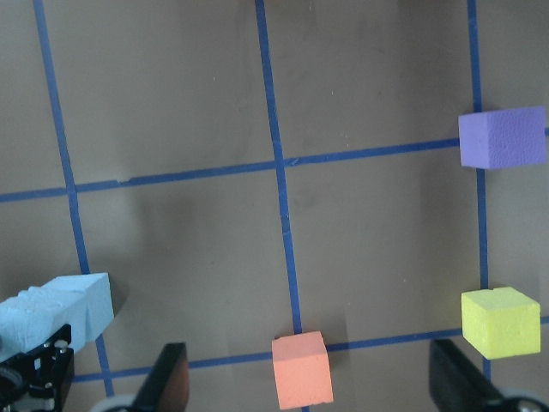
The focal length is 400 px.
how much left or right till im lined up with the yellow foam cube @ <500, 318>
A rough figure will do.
Right 23 centimetres.
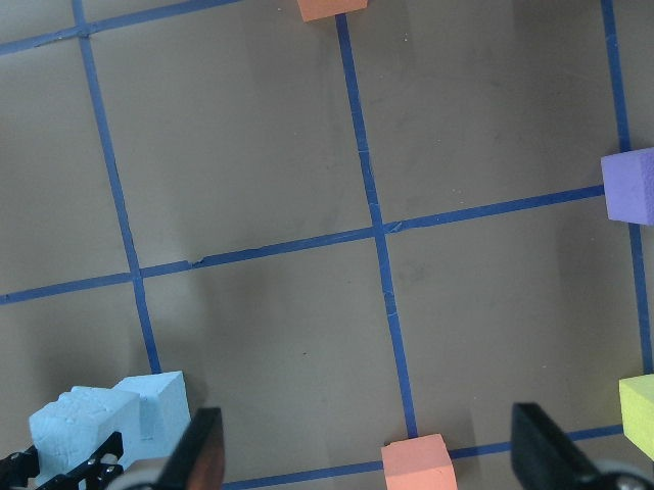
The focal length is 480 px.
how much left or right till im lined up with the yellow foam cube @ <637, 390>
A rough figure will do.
Right 27 centimetres.
